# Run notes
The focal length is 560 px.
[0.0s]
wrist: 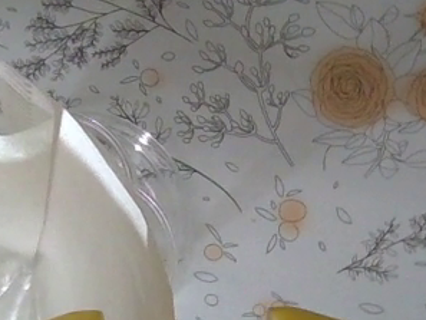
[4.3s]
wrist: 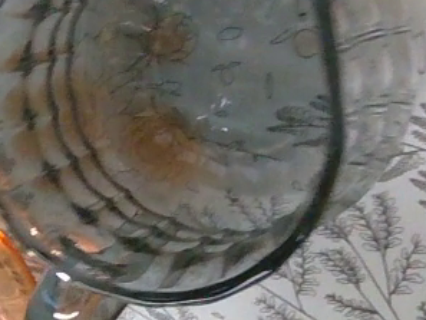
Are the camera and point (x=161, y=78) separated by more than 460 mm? No.
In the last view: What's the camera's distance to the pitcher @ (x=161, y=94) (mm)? 201 mm.
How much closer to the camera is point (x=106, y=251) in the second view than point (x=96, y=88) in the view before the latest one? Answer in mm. 145 mm.
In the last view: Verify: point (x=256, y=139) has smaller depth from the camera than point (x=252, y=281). No.
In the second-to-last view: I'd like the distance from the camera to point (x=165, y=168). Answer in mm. 273 mm.
